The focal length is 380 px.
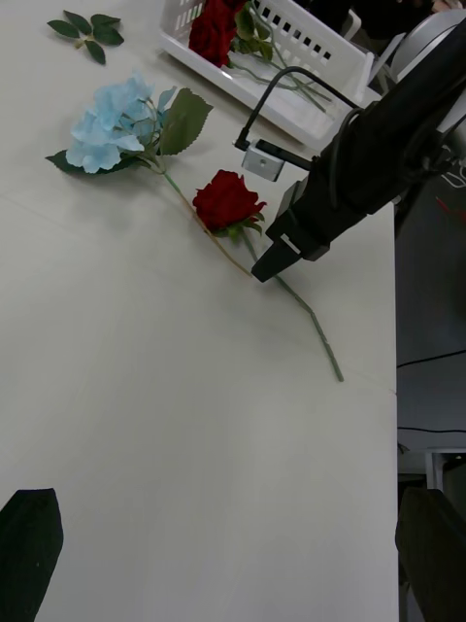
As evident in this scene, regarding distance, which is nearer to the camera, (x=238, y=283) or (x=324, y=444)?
(x=324, y=444)

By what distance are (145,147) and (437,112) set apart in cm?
32.2

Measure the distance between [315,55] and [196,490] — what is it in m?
0.85

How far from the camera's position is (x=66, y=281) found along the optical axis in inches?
14.97

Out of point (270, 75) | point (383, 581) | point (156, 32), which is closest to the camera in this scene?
point (383, 581)

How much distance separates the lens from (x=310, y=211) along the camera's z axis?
0.39 meters

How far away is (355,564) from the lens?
0.36 metres

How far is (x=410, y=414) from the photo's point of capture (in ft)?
5.10

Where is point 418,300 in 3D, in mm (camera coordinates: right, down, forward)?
(971, -54, 1958)

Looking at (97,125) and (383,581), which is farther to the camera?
(97,125)

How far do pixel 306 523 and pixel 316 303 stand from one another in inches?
10.46

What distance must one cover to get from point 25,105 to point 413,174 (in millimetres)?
462

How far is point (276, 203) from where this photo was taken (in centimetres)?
58.6

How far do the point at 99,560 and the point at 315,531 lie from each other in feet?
0.65

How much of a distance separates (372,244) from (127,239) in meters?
0.42

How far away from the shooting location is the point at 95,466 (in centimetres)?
31.1

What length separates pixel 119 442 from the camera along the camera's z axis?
1.077 feet

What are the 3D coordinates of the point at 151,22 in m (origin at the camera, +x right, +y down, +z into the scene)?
(-0.147, -0.537, 0.700)

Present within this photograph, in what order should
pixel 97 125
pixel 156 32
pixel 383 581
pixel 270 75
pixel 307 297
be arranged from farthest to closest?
pixel 270 75
pixel 156 32
pixel 307 297
pixel 97 125
pixel 383 581

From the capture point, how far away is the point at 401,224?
1393 millimetres

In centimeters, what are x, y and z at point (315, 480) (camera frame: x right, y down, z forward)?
(8.6, 17.4, 38.8)

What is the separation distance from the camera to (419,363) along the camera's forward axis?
5.671ft

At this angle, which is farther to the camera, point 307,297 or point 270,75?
point 270,75
